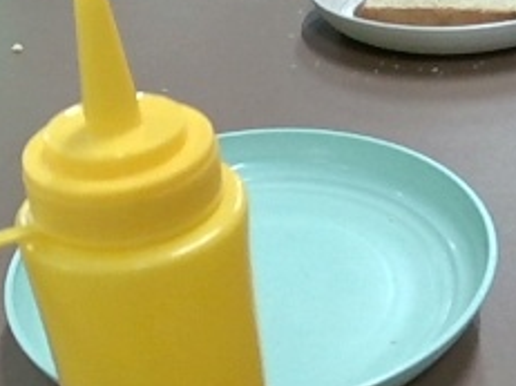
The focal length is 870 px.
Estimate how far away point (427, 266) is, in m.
0.362
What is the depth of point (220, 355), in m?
0.180
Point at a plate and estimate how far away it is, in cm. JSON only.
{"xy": [374, 244], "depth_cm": 38.2}
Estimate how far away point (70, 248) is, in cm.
15.9
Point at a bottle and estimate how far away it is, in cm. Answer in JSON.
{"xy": [132, 219], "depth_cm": 15.5}
